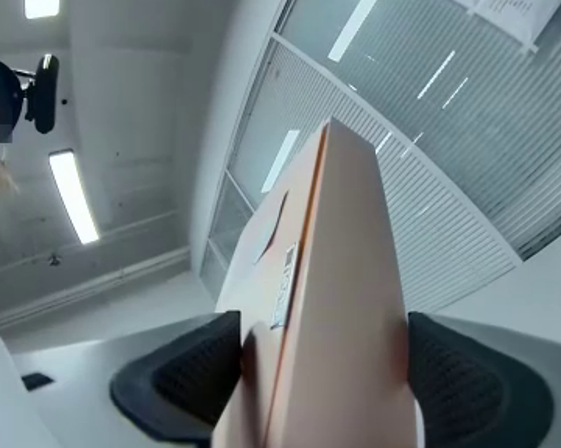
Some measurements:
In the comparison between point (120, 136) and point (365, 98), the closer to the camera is point (365, 98).
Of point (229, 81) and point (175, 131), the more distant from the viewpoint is point (175, 131).
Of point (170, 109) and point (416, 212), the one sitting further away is point (170, 109).
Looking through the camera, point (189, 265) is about 354 centimeters away.
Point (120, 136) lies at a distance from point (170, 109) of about 62 centimeters.
